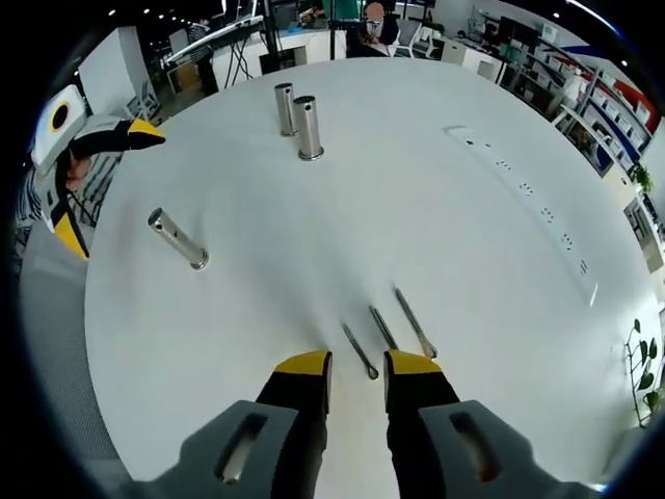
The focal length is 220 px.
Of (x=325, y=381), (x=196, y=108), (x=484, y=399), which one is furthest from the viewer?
(x=196, y=108)

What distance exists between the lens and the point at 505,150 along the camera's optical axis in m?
0.238

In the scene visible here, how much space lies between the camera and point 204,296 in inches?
5.48

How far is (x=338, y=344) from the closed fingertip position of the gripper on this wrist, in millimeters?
11

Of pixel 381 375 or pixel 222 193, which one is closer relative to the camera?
pixel 381 375

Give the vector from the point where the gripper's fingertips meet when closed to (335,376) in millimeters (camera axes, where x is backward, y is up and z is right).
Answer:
(7, -12, -11)

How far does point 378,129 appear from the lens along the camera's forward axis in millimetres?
234

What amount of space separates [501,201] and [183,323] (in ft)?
1.032

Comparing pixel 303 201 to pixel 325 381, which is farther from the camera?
pixel 303 201

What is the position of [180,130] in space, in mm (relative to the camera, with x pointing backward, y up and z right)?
(-274, 234, -313)

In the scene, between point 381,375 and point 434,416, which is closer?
point 434,416

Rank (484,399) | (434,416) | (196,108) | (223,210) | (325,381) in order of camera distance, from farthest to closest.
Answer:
(196,108)
(223,210)
(484,399)
(325,381)
(434,416)

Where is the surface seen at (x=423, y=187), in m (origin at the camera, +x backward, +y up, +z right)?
(-0.188, 0.062, 0.071)

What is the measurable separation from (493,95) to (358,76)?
40.2 centimetres

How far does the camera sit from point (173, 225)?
11.0 centimetres

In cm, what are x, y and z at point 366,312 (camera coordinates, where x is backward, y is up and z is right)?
(-13.7, -3.7, 1.3)

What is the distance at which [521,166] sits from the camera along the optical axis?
0.222 metres

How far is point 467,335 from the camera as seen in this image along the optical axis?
12.8cm

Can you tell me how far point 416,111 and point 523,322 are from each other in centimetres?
30.3

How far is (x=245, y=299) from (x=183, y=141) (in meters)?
0.311

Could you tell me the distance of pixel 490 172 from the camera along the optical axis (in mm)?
207

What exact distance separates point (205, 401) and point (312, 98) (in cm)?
25.1

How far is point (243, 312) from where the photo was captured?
13.6 cm

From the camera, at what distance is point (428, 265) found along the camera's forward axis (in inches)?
6.00

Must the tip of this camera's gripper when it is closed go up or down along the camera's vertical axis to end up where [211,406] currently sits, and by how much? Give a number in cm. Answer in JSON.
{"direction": "down", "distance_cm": 4.3}

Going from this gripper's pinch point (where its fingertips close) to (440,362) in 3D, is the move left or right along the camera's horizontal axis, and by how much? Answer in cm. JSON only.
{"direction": "right", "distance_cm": 5.7}

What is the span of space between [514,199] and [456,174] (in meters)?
0.078
